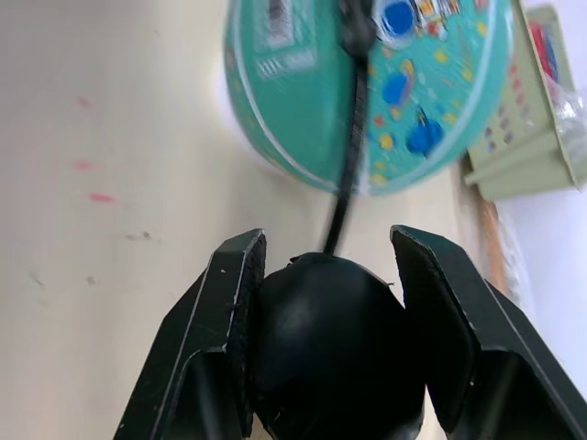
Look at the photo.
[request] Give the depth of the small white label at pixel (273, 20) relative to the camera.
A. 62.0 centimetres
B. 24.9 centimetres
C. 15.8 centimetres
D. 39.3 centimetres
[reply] C
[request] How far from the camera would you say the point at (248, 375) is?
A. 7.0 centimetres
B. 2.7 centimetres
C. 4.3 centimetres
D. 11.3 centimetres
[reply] A
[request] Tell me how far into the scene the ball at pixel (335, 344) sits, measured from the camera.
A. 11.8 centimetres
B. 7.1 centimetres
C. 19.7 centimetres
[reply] B
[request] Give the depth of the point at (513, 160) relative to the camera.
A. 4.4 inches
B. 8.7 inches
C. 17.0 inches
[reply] C
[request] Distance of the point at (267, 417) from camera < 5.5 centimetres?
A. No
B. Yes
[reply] A
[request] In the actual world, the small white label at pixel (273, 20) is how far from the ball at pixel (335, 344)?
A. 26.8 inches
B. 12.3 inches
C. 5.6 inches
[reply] C
